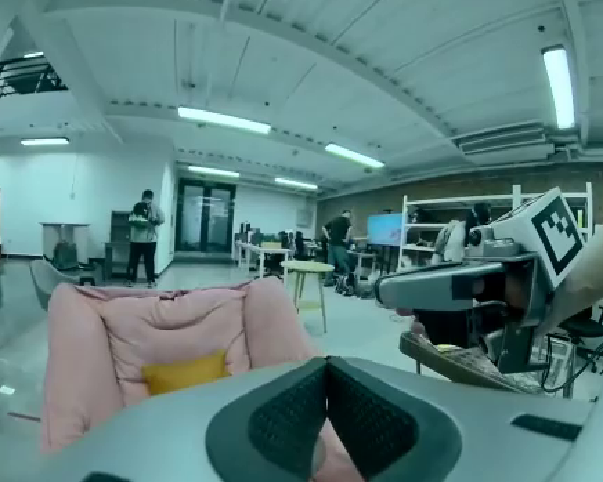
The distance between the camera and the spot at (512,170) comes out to 2.5 m.
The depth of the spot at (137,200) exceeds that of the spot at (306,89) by 1.3 m.
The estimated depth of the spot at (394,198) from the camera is 4.8 m.
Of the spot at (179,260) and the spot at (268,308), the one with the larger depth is the spot at (179,260).
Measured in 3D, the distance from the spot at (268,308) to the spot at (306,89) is 2.9 m.
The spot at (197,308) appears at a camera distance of 0.5 m.
